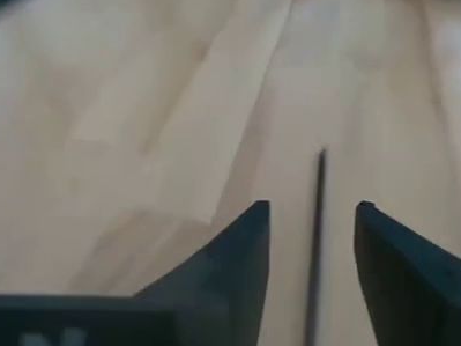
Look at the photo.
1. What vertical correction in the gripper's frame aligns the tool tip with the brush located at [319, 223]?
Down by 0.040 meters
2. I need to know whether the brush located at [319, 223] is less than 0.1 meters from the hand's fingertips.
Yes
